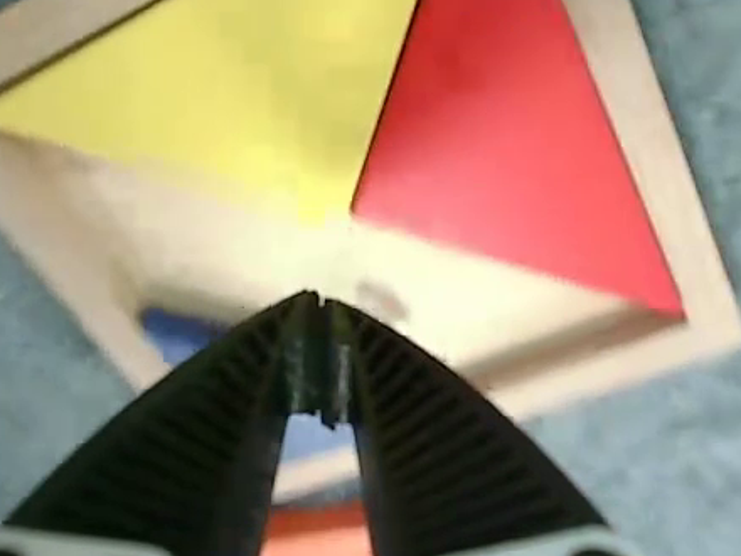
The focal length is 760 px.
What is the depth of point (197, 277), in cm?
15.7
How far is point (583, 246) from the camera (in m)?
0.144
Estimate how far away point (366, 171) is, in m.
0.137
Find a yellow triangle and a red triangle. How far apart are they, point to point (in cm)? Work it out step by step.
Yellow triangle: pixel (253, 56), depth ≈ 12.7 cm
Red triangle: pixel (504, 142), depth ≈ 13.3 cm
Offset in the image plane ≈ 4.5 cm
Depth offset = 13.3 - 12.7 = 0.6 cm
Distance = √(offset in the image plane² + depth offset²) = √(4.5² + 0.6²) = 4.5 cm
